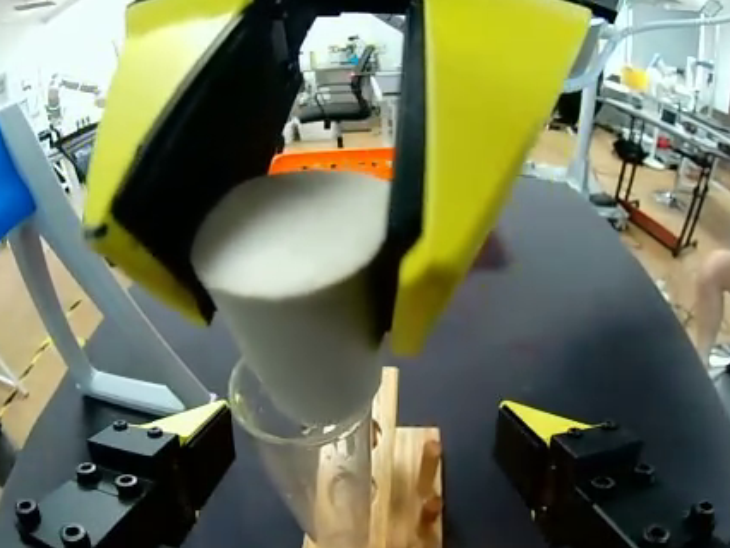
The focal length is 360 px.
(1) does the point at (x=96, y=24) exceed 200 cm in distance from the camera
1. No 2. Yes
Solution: 2
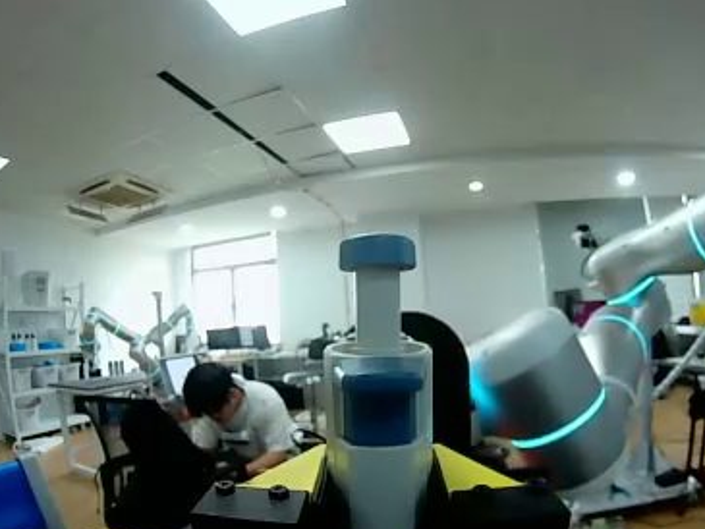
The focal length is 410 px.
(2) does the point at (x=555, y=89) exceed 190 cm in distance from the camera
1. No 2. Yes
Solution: 2
